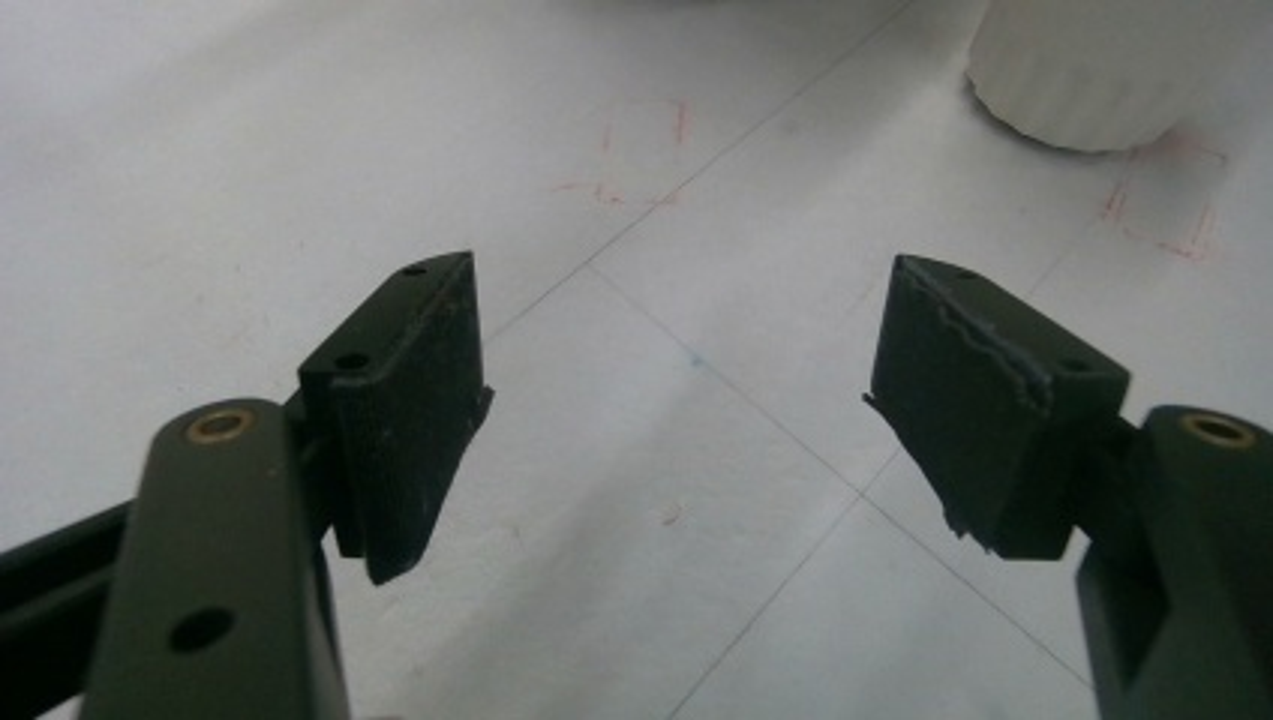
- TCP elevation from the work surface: 0.053 m.
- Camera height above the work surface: 0.145 m.
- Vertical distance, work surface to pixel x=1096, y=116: 0.018 m.
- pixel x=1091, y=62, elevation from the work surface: 0.033 m.
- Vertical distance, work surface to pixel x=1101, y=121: 0.017 m.
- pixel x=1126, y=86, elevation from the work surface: 0.029 m.
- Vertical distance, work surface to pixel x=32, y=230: 0.000 m.
